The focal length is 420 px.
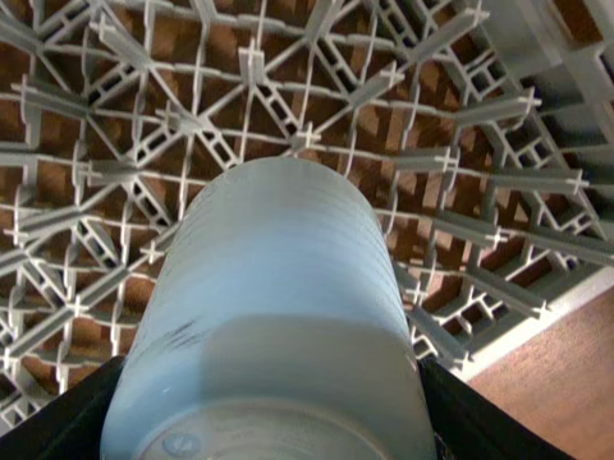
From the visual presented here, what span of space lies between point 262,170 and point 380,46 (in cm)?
22.3

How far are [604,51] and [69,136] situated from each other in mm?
346

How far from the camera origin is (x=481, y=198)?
0.340 m

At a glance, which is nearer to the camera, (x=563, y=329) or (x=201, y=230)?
(x=201, y=230)

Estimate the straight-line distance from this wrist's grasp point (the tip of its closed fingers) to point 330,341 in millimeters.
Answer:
33

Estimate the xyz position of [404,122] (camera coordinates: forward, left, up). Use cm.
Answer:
(32.0, -7.3, 8.2)

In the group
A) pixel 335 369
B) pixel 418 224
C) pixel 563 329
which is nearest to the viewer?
pixel 335 369

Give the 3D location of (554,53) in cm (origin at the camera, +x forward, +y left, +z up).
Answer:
(26.9, -15.3, 11.0)

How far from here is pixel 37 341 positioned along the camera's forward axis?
0.807 feet

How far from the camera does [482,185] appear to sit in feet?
1.106

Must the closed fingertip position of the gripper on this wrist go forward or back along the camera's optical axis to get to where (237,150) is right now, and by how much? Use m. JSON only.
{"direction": "forward", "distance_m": 0.206}

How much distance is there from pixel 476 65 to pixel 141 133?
24.9cm

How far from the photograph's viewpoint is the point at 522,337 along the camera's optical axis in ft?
1.100

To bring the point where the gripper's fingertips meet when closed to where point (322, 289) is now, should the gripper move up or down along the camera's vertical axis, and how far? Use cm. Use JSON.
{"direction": "up", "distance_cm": 2.3}

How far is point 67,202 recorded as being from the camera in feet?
0.972

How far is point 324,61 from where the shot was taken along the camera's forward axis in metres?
0.296

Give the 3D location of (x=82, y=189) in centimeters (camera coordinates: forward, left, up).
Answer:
(29.2, 16.6, 3.0)

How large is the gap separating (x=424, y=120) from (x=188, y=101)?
17.6 centimetres

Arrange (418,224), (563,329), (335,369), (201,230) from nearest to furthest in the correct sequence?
(335,369) < (201,230) < (418,224) < (563,329)

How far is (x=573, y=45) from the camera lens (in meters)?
0.259

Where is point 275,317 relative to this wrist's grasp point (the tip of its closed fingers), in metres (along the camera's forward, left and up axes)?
(-0.025, -0.003, 0.020)

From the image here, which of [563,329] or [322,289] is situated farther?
[563,329]

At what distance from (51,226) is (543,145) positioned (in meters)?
0.367

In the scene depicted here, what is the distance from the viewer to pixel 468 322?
0.346m

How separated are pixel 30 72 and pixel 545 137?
14.91 inches

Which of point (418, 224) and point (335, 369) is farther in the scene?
point (418, 224)

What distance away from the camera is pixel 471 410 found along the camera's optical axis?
7.1 cm
